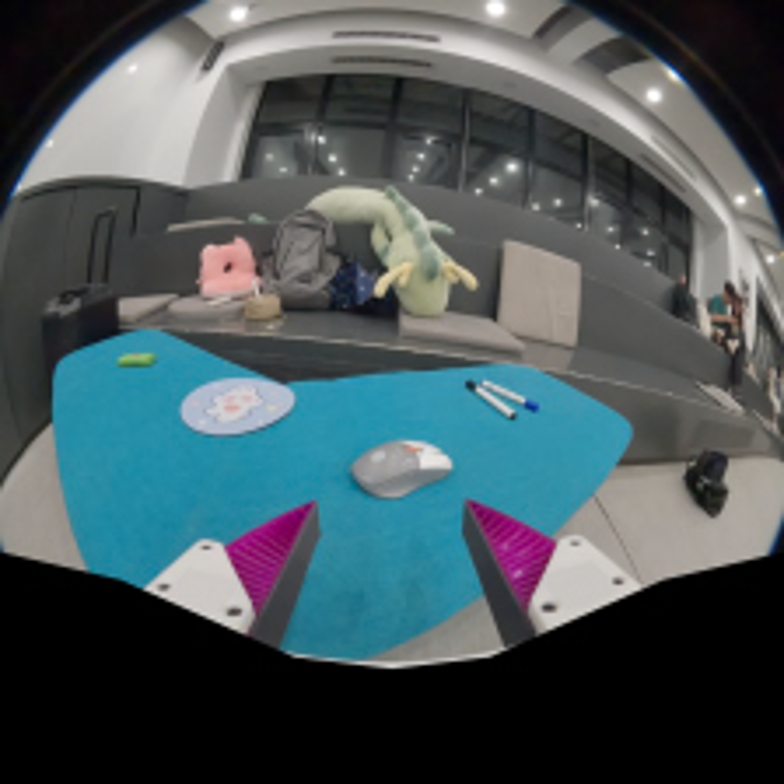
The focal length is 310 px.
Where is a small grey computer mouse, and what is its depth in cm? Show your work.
Position in the image: (397, 470)
Edges: (389, 441), (411, 489)
Span in pixels = √((411 - 389)² + (489 - 441)²) = 53 px
Actual span ≈ 6.0 cm
Depth = focal length × actual span / span in pixels = 310 × 6.0 / 53 = 35.1 cm
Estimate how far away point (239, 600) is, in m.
0.067
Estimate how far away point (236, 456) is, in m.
0.342
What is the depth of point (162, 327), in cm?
84.3
